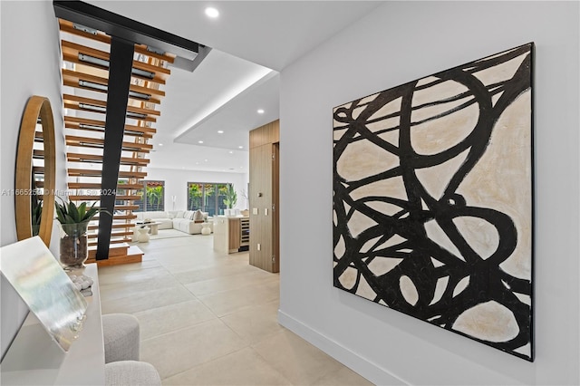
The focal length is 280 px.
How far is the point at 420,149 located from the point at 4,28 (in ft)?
6.34

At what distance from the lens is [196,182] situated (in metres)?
14.3

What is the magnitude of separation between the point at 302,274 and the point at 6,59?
7.51 ft

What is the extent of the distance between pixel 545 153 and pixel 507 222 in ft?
1.10

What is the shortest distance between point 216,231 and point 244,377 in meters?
5.05

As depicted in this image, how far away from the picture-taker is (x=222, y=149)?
8.29 meters

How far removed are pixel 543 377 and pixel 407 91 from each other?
5.08 ft

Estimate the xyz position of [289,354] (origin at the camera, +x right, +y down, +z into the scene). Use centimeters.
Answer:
(0, 131, 230)

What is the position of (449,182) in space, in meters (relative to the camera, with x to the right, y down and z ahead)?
(0.85, -0.06, 1.51)

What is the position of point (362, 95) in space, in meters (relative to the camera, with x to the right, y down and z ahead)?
(0.52, -0.70, 2.05)

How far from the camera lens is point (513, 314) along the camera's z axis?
129 centimetres

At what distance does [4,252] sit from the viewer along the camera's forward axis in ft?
2.85

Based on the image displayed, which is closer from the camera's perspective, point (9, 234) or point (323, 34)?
point (9, 234)

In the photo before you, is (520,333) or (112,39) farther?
(112,39)

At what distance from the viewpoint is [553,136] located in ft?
3.99

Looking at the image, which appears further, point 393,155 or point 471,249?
point 393,155

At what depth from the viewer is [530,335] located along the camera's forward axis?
124 centimetres

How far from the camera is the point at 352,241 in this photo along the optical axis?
2.03 m

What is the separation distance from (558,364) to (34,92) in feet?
9.10

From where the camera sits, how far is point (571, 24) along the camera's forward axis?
3.92ft

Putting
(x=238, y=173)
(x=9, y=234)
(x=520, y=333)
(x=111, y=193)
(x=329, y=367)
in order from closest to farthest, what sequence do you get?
(x=9, y=234)
(x=520, y=333)
(x=329, y=367)
(x=111, y=193)
(x=238, y=173)

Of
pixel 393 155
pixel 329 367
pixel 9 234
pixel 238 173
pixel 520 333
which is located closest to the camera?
pixel 9 234

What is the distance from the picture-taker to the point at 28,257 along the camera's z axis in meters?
1.03
